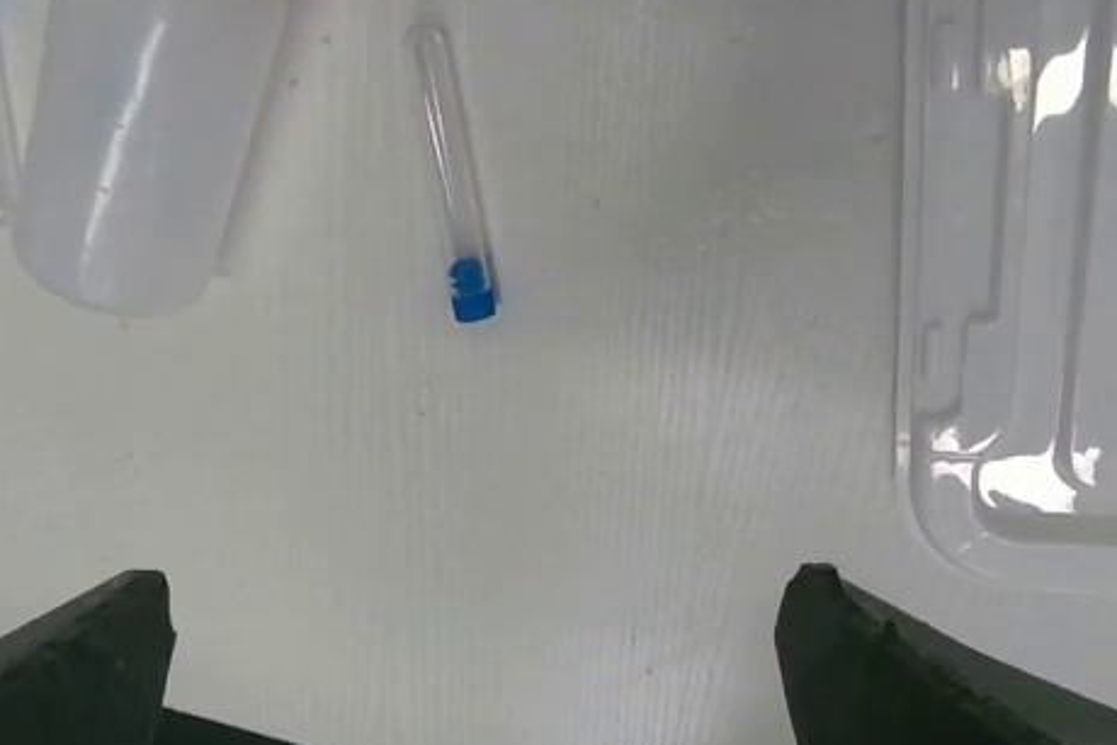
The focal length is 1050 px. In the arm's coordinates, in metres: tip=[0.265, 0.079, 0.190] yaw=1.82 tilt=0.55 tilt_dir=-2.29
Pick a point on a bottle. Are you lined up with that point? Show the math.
Bottle: at (171, 3)
Going straight down, the gripper lands at: (684, 276)
Gap right in the picture ≈ -0.127 m
Gap up in the picture ≈ 0.074 m
Picture right, in the arm's axes = (cos(yaw), sin(yaw)) = (cos(1.82), sin(1.82)) = (-0.247, 0.969)
Picture up, in the arm's axes = (-sin(yaw), cos(yaw)) = (-0.969, -0.247)
Move = gap right × picture right + gap up × picture up = -0.127 × (-0.247, 0.969) + 0.074 × (-0.969, -0.247) = (-0.040, -0.141) m
Target = tip + move = (0.265, 0.079) + (-0.040, -0.141) = (0.225, -0.062) m
Length of the move = √((-0.040)² + (-0.141)²) = 0.147 m
Lined up (within 0.02 m)? 0.147 ≥ 0.02, so no
